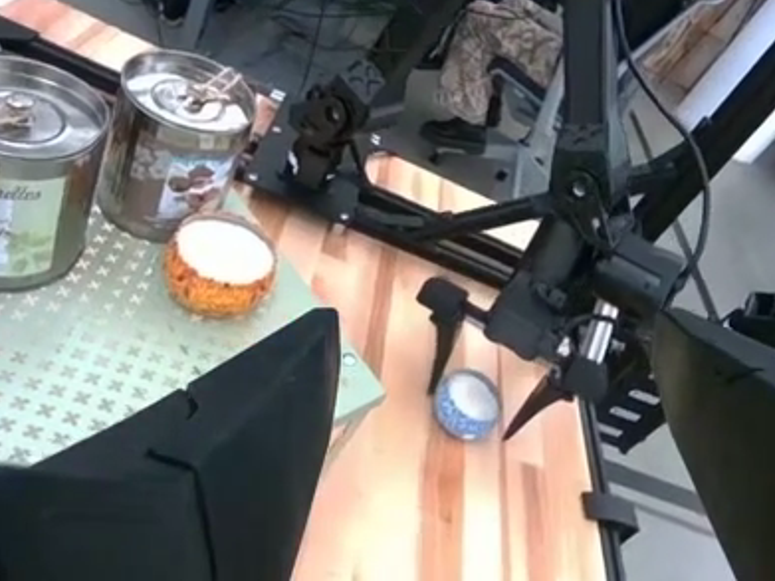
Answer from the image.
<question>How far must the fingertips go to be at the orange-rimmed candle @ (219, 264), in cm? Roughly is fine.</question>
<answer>Approx. 30 centimeters.</answer>
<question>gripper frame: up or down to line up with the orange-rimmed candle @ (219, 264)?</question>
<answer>Down.</answer>
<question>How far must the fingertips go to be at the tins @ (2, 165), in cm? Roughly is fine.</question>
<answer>Approx. 27 centimeters.</answer>
